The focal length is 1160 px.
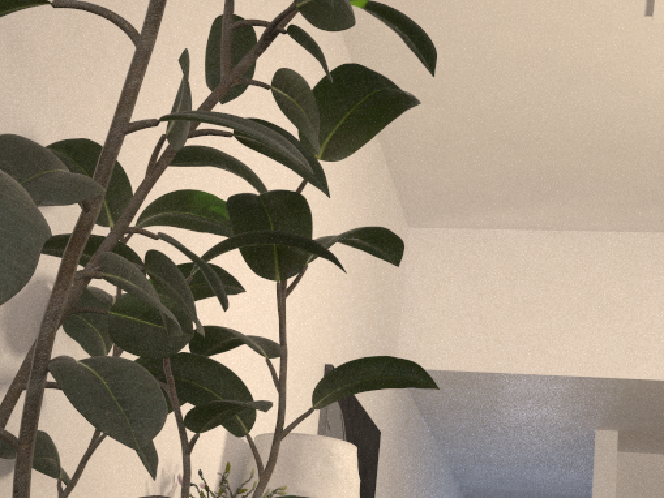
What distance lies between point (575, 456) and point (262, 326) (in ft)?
16.0

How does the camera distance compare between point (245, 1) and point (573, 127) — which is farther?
point (573, 127)

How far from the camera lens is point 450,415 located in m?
7.18

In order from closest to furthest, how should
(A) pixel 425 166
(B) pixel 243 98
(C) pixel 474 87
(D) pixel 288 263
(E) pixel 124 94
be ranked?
(E) pixel 124 94
(D) pixel 288 263
(B) pixel 243 98
(C) pixel 474 87
(A) pixel 425 166

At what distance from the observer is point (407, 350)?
20.6ft

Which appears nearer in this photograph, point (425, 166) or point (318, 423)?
point (318, 423)

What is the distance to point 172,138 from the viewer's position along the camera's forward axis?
1.42m

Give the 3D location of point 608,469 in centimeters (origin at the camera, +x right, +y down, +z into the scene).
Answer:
(171, 136, 704)

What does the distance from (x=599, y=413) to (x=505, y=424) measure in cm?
71

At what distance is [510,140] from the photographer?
542cm

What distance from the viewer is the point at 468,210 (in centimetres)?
623

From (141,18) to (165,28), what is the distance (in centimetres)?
15

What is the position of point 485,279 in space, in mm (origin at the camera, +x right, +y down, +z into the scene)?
(842, 170, 6340)

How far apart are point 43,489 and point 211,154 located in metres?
0.81

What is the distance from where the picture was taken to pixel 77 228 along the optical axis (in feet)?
3.37

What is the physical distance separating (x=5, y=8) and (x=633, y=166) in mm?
4806

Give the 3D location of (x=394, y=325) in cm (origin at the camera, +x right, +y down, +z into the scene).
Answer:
(33, 41, 616)

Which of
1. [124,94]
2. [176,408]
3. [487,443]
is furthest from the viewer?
[487,443]

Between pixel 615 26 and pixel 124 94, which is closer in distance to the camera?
pixel 124 94

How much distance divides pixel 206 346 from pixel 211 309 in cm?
127

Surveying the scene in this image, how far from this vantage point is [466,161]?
18.6 ft

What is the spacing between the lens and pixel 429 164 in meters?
5.75

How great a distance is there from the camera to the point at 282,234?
1.64m
